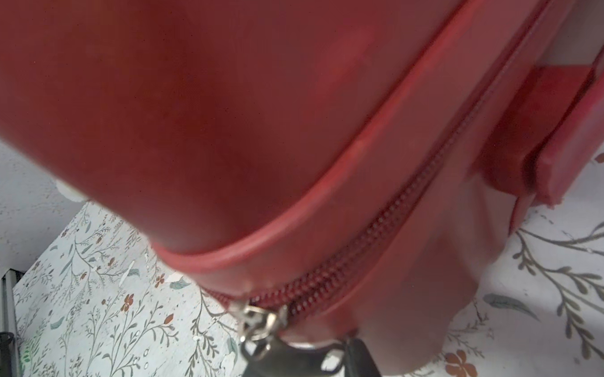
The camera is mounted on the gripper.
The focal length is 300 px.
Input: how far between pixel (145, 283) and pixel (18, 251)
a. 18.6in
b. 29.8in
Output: a
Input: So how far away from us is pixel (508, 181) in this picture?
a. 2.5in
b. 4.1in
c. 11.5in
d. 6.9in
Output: b
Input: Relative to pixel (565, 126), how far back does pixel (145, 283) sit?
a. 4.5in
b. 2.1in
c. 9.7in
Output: c
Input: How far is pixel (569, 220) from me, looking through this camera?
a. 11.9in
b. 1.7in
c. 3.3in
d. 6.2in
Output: d
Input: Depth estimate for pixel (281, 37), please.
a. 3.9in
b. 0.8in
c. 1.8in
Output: c
